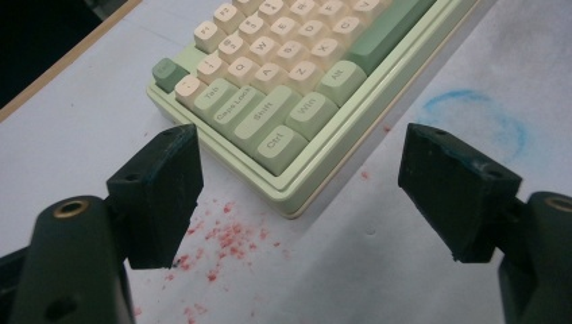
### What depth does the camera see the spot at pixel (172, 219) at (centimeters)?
It's about 8.4 centimeters away.

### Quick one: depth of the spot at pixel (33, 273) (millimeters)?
About 53 millimeters from the camera.

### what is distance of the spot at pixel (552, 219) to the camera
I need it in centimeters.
Estimated at 6.6 centimeters.

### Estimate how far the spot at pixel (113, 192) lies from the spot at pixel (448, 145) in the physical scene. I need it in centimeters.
That's roughly 9.5 centimeters.

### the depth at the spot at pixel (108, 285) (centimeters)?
Around 5.1 centimeters.

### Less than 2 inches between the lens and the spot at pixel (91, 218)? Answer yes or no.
No

